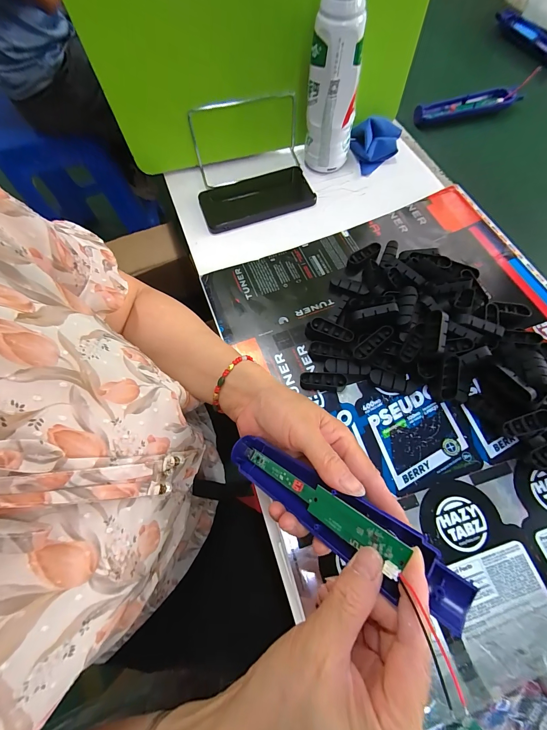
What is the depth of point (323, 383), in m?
0.309
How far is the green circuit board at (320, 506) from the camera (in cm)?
21.1
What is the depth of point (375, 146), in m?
0.421
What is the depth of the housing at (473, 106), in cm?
49.4
